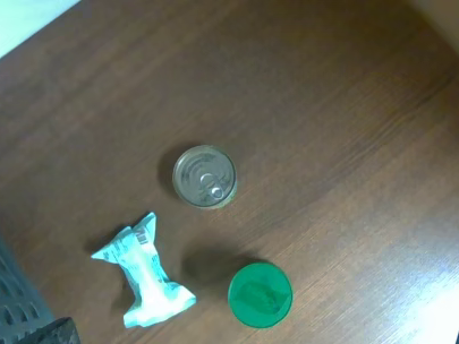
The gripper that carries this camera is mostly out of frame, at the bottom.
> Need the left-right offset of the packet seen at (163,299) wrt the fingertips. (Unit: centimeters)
left by 12
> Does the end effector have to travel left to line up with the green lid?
Yes
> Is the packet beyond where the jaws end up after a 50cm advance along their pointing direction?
No
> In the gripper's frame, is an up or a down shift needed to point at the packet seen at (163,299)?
down
